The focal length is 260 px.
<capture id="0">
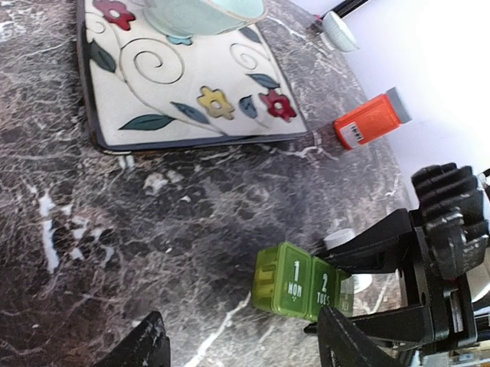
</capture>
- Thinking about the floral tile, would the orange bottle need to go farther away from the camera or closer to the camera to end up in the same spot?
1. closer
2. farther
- 1
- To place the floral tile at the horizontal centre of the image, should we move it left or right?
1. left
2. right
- 2
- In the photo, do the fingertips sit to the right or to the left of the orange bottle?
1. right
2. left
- 2
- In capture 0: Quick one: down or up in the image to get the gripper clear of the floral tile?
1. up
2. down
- 2
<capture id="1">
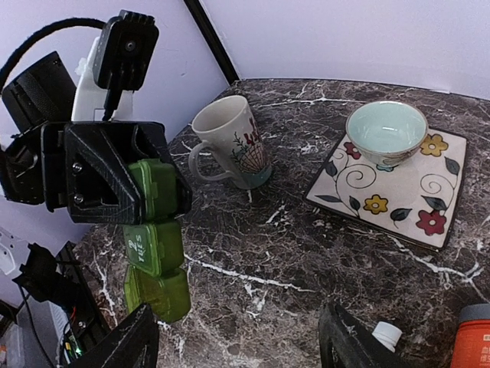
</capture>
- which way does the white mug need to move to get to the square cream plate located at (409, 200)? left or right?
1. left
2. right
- 2
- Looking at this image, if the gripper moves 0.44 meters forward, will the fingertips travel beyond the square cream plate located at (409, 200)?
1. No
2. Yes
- 2
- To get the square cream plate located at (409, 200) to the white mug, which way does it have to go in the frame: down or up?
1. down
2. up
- 2
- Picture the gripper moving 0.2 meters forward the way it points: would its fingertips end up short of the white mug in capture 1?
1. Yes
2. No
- 1
